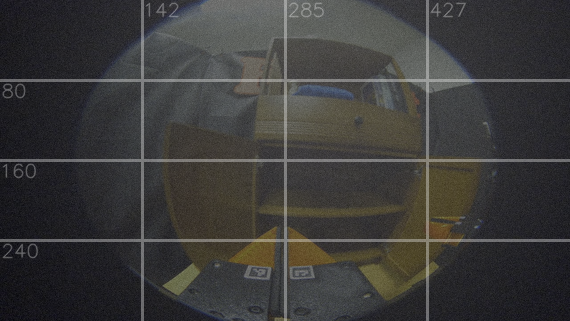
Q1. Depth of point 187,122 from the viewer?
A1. Roughly 487 mm from the viewpoint.

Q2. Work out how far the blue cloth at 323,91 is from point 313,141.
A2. About 155 mm.

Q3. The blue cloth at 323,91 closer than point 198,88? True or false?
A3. true

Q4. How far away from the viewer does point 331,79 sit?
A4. It's about 465 mm away.

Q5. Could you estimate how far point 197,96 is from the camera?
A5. Depth: 490 mm.

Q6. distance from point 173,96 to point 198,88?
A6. Around 132 mm, point to point.

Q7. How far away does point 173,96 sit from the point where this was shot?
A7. Its depth is about 426 mm.

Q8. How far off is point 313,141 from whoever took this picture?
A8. Looks like 281 mm.

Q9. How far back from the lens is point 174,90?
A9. Point 174,90 sits about 426 mm away.

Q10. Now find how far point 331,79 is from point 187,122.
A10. It comes to 635 mm.

